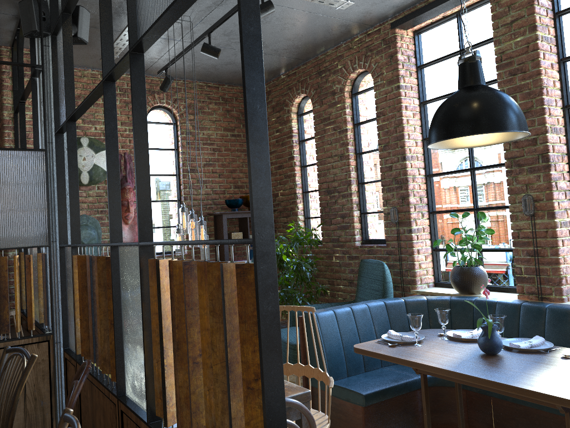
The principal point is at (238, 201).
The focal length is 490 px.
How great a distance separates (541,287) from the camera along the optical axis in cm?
343

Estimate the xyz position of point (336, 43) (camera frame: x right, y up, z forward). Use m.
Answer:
(1.02, 1.65, 5.11)

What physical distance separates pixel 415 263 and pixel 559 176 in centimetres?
137

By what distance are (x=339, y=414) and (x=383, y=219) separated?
212 centimetres

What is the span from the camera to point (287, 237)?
6.00 meters

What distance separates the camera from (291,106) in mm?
5878

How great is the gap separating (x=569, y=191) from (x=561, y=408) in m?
1.81

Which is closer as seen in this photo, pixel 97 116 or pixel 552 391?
pixel 552 391

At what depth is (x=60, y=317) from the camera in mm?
3603

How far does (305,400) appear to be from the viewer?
2142mm

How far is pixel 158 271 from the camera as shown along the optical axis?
1.49 metres

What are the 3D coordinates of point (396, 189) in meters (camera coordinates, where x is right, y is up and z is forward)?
(1.46, 0.11, 4.52)

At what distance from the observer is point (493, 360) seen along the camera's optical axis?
2.65 m

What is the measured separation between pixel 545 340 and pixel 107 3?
3.00 m

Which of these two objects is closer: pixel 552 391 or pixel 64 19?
pixel 552 391

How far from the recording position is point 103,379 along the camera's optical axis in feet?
7.05

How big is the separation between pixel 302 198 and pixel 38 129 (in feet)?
10.6

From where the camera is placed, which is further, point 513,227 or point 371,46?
point 371,46

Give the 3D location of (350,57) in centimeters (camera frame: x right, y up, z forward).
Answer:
(114, 147, 500)

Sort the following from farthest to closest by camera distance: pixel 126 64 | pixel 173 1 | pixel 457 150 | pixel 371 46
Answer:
pixel 371 46
pixel 457 150
pixel 126 64
pixel 173 1

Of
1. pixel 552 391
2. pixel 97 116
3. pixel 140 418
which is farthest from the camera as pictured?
pixel 97 116

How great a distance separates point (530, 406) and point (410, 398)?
71cm

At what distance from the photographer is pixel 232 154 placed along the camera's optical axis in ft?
20.4
